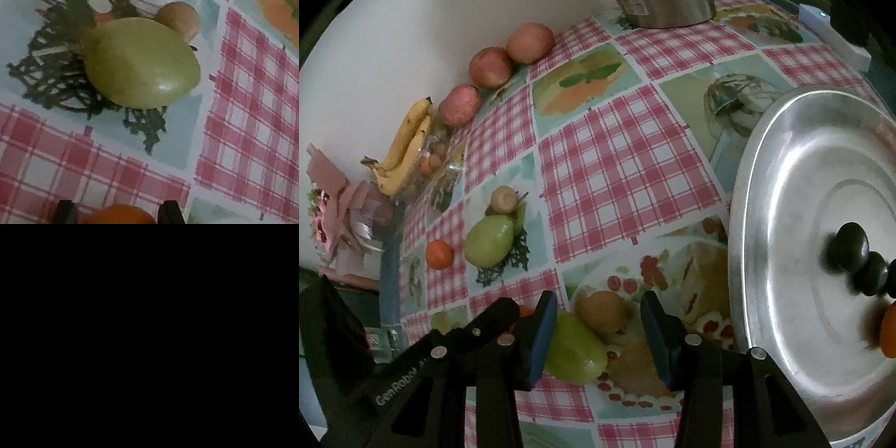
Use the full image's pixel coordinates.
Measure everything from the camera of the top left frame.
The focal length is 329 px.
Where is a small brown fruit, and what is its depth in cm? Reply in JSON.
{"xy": [178, 20], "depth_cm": 15.4}
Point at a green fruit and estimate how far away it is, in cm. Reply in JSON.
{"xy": [142, 62], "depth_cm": 12.3}
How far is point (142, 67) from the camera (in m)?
0.124
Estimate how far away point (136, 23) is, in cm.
12.7
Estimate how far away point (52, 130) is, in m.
0.137
